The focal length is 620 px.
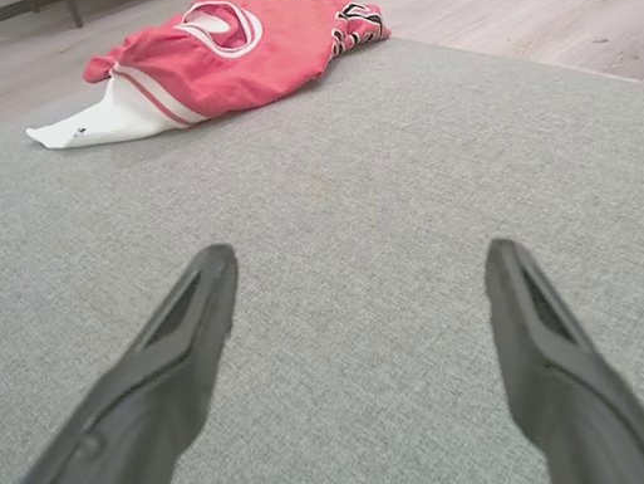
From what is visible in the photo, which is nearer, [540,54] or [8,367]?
[8,367]

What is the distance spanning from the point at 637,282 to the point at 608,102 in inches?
6.70

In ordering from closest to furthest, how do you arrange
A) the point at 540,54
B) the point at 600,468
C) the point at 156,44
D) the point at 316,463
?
the point at 600,468 → the point at 316,463 → the point at 156,44 → the point at 540,54

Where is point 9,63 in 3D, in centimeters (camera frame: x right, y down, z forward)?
(-86.2, -49.3, 171.7)

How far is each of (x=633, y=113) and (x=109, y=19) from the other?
74.02 inches

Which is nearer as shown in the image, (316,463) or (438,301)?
(316,463)

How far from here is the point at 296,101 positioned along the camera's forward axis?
407 mm

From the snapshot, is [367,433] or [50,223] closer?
[367,433]

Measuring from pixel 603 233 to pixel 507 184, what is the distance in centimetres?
5.4

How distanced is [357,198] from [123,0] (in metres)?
2.028

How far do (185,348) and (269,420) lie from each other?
137mm

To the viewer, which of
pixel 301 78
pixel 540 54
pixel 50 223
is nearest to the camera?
pixel 50 223

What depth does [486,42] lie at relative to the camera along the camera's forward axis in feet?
4.546

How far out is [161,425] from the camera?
0.080m

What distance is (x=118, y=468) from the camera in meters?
0.070

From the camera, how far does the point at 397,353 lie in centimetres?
22.4

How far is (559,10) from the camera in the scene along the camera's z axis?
1472 millimetres

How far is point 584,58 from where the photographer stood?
1.253 meters

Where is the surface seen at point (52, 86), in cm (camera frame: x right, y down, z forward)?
(-67.1, -38.9, 155.1)

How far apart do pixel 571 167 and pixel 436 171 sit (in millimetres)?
66

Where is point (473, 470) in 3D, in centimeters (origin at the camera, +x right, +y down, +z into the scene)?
(4.6, 6.8, 18.6)

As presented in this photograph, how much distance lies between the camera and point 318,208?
0.301m

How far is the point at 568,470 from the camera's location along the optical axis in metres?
0.072
